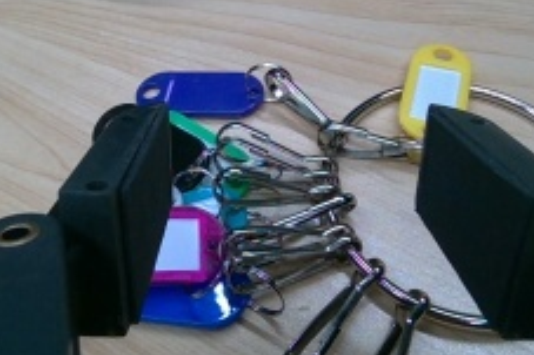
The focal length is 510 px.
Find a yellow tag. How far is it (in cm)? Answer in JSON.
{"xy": [438, 76], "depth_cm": 17.9}
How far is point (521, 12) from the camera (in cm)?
21.1
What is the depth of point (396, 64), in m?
0.196
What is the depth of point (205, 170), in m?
0.155
